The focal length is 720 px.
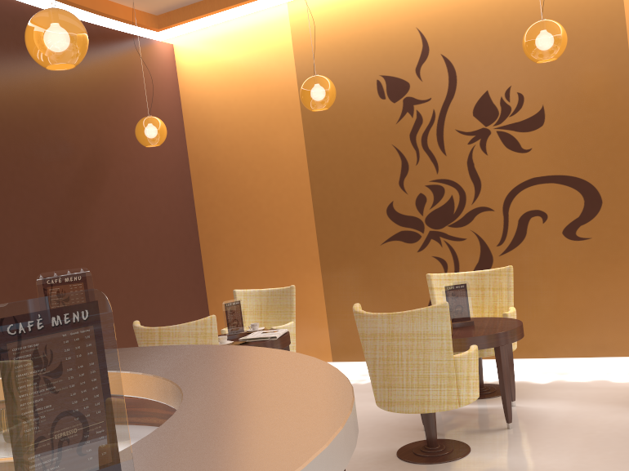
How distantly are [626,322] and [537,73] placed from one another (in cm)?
229

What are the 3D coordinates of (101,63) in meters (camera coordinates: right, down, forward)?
(-2.11, -1.71, 7.16)

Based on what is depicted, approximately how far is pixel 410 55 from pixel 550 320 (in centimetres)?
279

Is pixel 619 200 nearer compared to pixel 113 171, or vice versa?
pixel 619 200

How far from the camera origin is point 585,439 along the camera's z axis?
463 cm

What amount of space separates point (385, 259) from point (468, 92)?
177 cm

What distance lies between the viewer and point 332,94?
5924 mm

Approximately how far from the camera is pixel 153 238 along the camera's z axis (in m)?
7.58

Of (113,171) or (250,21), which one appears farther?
(250,21)

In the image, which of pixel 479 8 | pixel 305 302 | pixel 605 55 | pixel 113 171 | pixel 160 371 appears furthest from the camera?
pixel 305 302

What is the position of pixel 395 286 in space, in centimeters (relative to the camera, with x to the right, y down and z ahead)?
(81, 51, 723)

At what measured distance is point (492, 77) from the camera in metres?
6.65

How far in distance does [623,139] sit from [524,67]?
1058 mm

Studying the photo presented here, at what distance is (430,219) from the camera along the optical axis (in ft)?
23.0

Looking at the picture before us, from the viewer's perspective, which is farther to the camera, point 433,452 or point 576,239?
point 576,239

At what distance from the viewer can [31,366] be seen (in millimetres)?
1243

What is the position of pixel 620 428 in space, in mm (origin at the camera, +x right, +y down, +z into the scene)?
(1995, 1259, 4768)

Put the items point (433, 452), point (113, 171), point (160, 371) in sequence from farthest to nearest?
point (113, 171) > point (433, 452) > point (160, 371)

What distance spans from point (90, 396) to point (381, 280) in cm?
607

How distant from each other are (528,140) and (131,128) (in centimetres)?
391

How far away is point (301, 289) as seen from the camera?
7727 millimetres

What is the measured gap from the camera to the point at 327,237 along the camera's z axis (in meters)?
7.54

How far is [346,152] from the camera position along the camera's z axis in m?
7.36
